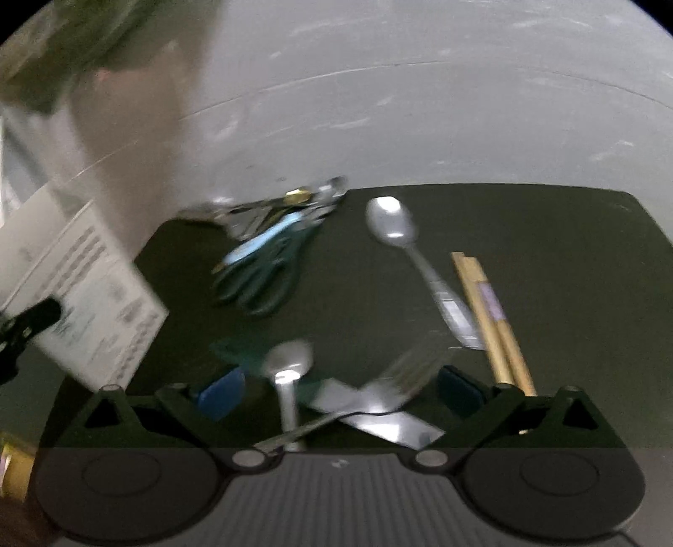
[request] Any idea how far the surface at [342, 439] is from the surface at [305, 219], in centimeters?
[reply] I get 21.9 cm.
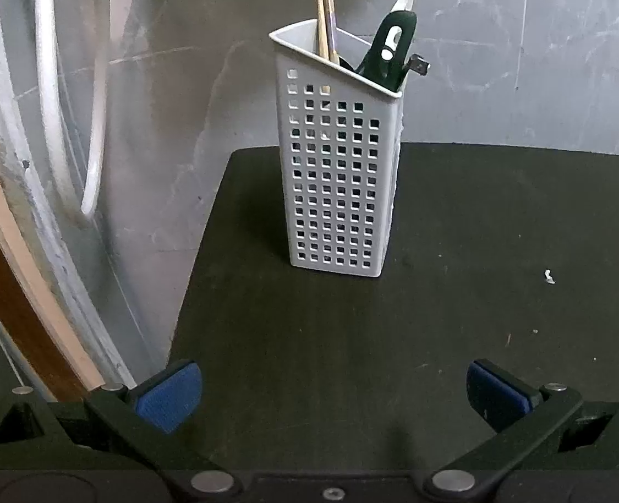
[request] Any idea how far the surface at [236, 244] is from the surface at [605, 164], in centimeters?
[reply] I get 52.8 cm.
